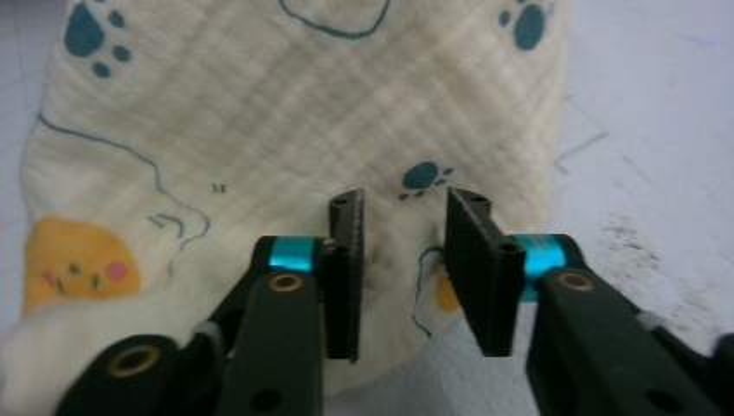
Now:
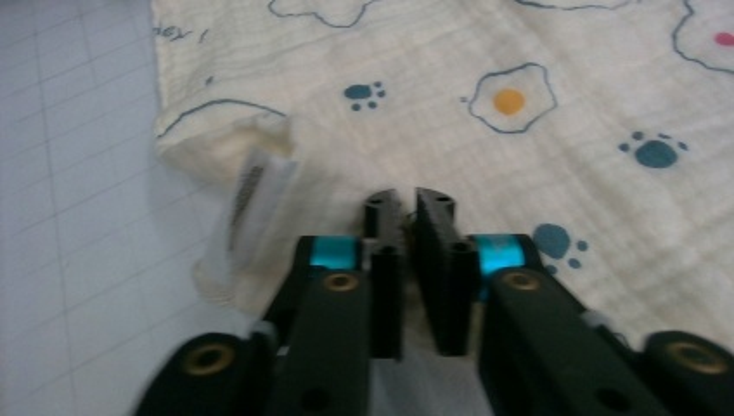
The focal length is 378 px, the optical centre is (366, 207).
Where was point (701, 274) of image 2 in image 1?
hidden
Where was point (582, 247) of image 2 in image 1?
hidden
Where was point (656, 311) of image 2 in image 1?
hidden
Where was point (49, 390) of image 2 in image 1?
out of view
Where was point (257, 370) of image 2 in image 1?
on the gripper
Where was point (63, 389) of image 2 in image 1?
out of view
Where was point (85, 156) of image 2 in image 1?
out of view
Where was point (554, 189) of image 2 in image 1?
hidden
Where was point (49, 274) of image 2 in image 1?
out of view
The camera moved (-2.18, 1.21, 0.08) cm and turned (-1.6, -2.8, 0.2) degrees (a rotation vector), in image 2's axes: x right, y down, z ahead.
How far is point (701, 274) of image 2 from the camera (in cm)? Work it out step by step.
Match in image 1: hidden, so can't triangulate
Estimated depth ≈ 10.0 cm
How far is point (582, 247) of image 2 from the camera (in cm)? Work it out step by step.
Match in image 1: hidden, so can't triangulate
Estimated depth ≈ 10.7 cm
